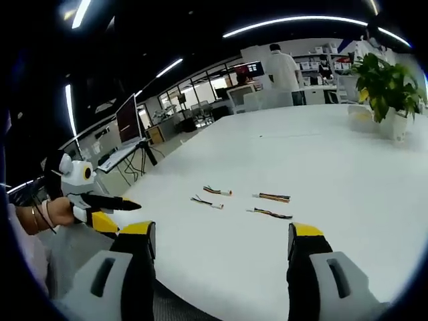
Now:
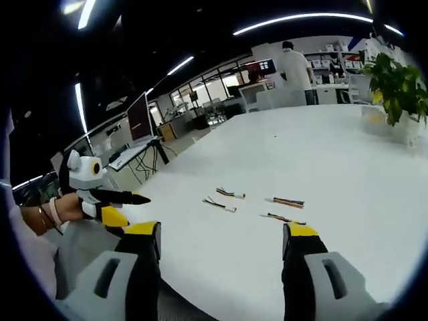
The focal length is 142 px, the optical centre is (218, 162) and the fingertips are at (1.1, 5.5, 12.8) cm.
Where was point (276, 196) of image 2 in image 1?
[262, 192]
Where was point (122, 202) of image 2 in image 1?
[112, 208]
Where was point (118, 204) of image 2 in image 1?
[109, 210]
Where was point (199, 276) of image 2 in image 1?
[190, 274]
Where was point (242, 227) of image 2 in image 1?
[229, 223]
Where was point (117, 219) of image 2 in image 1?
[107, 225]
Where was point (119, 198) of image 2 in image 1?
[109, 204]
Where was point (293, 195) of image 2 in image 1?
[279, 191]
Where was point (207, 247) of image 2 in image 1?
[196, 243]
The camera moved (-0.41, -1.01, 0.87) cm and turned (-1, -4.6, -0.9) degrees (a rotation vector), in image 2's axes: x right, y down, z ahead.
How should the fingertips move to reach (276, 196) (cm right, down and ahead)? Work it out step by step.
In image 1: (262, 192)
Lens distortion: small
Corrected for the turn = (262, 192) rotated by (1, 4.6, 0.9) degrees = (274, 191)
Disparity in y = 191 - 196 = -5 px, too small to triangulate
Depth ≈ 28.7 cm
Right of the camera ≈ 12.6 cm
Down from the camera ≈ 7.5 cm
From the fingertips = (right, down, depth) - fingertips = (12.6, 7.5, 28.7) - (1.1, 5.5, 12.8) = (11.5, 2.0, 15.9) cm
Is that point where the fingertips would close? no
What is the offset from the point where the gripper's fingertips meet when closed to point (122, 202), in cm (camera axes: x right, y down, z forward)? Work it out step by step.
In image 1: (112, 208)
Lens distortion: too large to triangulate
Depth ≈ 23.5 cm
Right of the camera ≈ -20.0 cm
Down from the camera ≈ 8.3 cm
From the fingertips = (right, down, depth) - fingertips = (-20.0, 8.3, 23.5) - (1.1, 5.5, 12.8) = (-21.1, 2.8, 10.7) cm
Is that point where the fingertips would close? no
